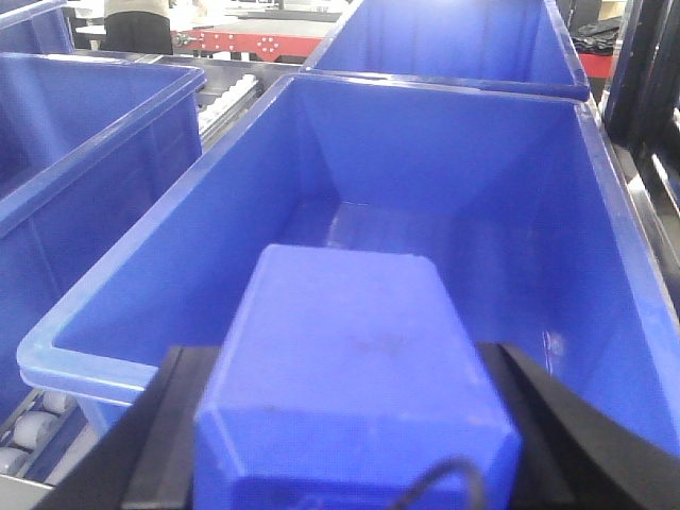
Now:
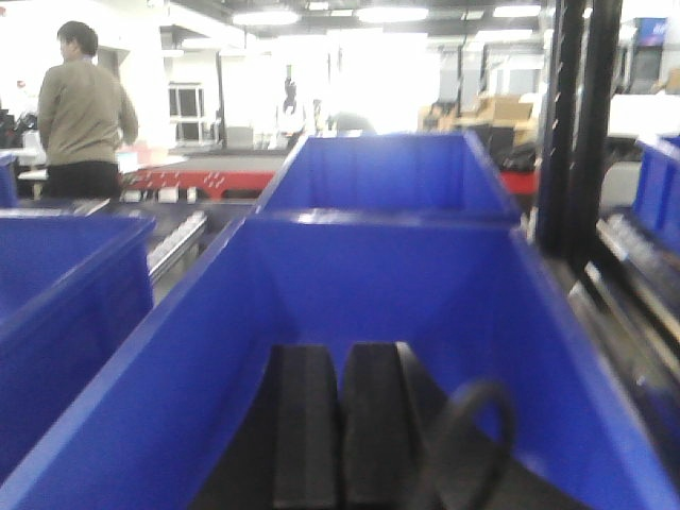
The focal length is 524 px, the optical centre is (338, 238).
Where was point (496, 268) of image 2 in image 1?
[554, 146]
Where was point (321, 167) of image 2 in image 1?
[379, 25]
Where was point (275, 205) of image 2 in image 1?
[327, 66]
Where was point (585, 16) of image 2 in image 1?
out of view
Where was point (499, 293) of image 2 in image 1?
[553, 174]
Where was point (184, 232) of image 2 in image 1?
[235, 93]
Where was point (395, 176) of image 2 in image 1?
[459, 43]
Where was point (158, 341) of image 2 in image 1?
[204, 188]
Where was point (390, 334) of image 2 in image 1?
[433, 207]
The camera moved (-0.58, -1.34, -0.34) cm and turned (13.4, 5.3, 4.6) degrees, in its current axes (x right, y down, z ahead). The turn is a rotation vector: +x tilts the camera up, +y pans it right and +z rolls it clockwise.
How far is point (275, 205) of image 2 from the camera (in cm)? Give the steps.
In image 1: (327, 66)
Lens distortion: small
With the camera's turn undone = (327, 66) rotated by (-13.4, -5.3, -4.6) degrees = (271, 197)
Shift in y = 197 - 205 = -8 px, too small to triangulate
Depth by eye: about 79.6 cm
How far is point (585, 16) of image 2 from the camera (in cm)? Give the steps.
In image 1: out of view, so can't triangulate
Depth by eye: about 84.0 cm
